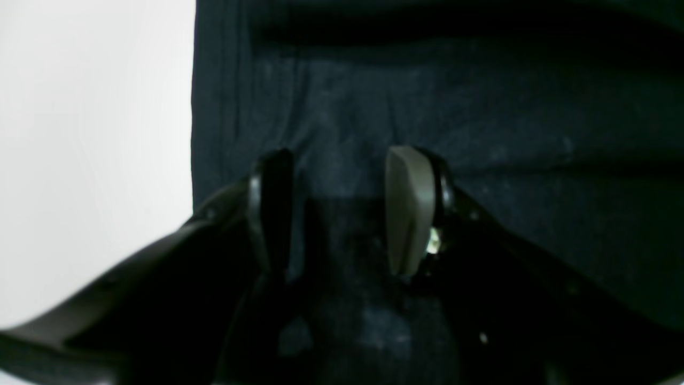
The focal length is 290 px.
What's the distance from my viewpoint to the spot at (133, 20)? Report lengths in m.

0.12 m.

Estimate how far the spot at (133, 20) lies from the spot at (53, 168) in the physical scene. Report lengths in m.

0.07 m.

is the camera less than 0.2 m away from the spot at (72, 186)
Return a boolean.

True

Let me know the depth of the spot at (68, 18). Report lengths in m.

0.13 m.

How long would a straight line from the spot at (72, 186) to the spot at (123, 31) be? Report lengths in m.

0.07 m.

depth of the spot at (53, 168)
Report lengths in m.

0.12 m.

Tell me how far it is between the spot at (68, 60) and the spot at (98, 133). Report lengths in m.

0.04 m.

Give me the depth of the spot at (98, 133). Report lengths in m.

0.12 m.

